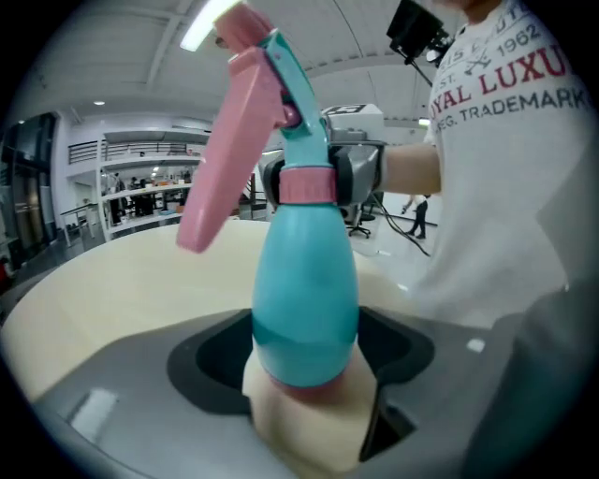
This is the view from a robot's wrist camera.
How far away from the viewer does the surface at (209, 137) sit, in m? Just the number.

1.82

Compute the norm of the vector from the surface at (209, 137) to the surface at (187, 139). (in m) Just the number.

0.41

What depth would a depth sensor at the camera report for the surface at (187, 139), in m? Just the number.

1.72

